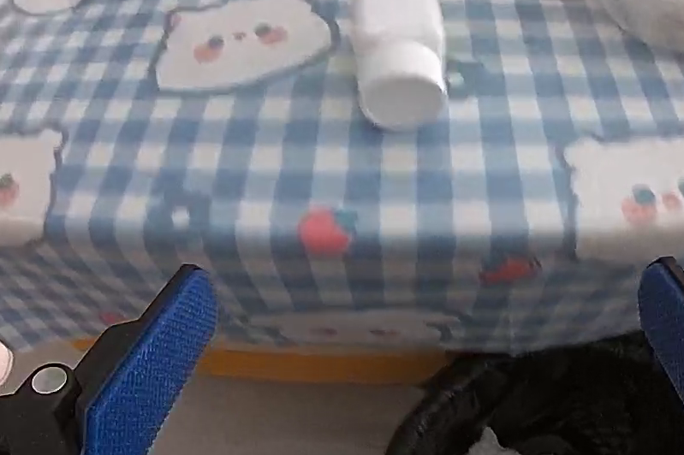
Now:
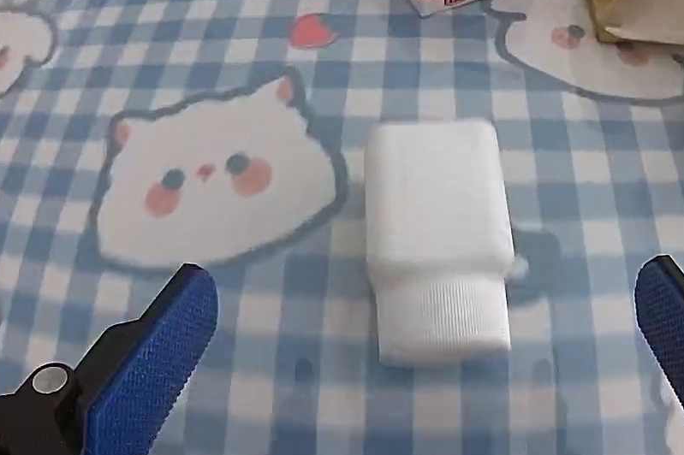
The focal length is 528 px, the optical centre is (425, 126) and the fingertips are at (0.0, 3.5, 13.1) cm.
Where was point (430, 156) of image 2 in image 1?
out of view
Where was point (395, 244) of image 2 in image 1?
[370, 27]
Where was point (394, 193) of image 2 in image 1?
[367, 4]
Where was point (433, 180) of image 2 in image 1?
out of view
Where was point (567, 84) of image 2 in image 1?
out of view
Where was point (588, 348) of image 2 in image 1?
[506, 126]
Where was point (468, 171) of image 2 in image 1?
out of view
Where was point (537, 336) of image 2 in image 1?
[469, 117]
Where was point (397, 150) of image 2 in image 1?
out of view
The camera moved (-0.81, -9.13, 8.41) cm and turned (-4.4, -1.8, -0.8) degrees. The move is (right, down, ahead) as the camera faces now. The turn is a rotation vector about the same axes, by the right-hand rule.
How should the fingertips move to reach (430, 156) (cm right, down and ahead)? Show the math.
Match in image 1: out of view, so can't triangulate
Depth ≈ 15.1 cm
Right of the camera = (x - centre x) × depth / focal length = (430 - 425) × 15.1 / 528 = 0.1 cm
Down from the camera = (y - centre y) × depth / focal length = (156 - 126) × 15.1 / 528 = 0.9 cm
Offset = (right, down, depth) - fingertips = (0.1, 0.9, 15.1) - (0.0, 3.5, 13.1) = (0.1, -2.6, 2.0) cm
Would the fingertips close on that exact spot? no
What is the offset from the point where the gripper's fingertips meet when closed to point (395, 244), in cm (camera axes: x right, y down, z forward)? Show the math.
Match in image 1: (370, 27)
Lens distortion: small
Without the rotation = (370, 27) rotated by (4.4, 1.8, 0.8) degrees = (388, -16)
Shift in y = -16 - 244 = -260 px
Pixels from centre = -16 - 126 = -142 px
Depth = (focal length × move down - pixels from centre × move ahead) / shift = (528 × (-9.13) - (-142) × 8.41) / (-260) = (-4820.64 - (-1194.22)) / (-260) = -3626.42 / (-260) = 13.9 cm
Right of the camera = (x - centre x) × depth / focal length = (395 - 425) × 13.9 / 528 = -0.8 cm
Down from the camera = (y - centre y) × depth / focal length = (244 - 126) × 13.9 / 528 = 3.1 cm
Offset = (right, down, depth) - fingertips = (-0.8, 3.1, 13.9) - (0.0, 3.5, 13.1) = (-0.8, -0.4, 0.8) cm
Would the fingertips close on that exact spot? maybe
